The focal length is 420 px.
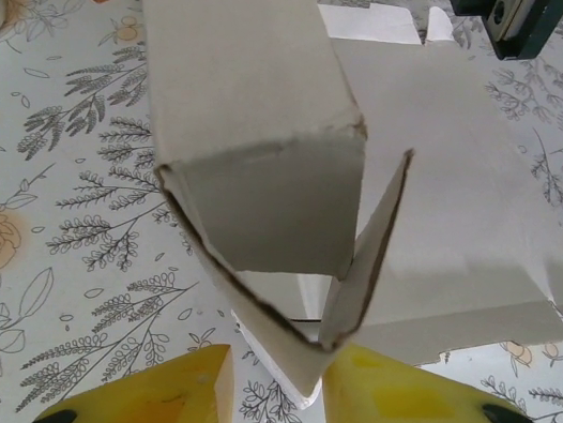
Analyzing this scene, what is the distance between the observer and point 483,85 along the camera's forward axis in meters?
0.295

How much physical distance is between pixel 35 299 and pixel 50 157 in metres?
0.066

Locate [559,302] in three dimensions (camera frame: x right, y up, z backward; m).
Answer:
(0.142, -0.047, -0.216)

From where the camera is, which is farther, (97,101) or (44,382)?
(97,101)

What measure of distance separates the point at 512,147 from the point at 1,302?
0.928ft

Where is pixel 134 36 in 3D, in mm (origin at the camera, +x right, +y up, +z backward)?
(-85, 100, -236)

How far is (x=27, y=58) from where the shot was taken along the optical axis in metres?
0.210

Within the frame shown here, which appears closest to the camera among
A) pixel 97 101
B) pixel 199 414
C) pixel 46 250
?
pixel 199 414

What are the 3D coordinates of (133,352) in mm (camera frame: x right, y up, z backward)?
(-56, -54, -156)

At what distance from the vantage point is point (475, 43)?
0.321 m

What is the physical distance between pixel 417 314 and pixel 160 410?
14.6cm

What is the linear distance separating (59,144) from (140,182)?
1.67 inches

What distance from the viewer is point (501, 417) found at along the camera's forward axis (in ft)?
0.200

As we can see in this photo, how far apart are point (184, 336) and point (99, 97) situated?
0.423 feet

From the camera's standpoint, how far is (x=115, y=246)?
17.4cm

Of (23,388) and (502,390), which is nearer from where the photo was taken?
(23,388)

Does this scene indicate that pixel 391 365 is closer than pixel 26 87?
Yes

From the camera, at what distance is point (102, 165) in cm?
19.1

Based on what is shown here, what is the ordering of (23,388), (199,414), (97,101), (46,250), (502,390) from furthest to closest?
(97,101) → (502,390) → (46,250) → (23,388) → (199,414)

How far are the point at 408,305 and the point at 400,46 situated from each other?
0.184 meters

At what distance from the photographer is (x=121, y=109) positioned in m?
0.209

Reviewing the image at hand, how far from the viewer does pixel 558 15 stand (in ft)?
0.363

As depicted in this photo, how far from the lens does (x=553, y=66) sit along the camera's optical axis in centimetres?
33.2
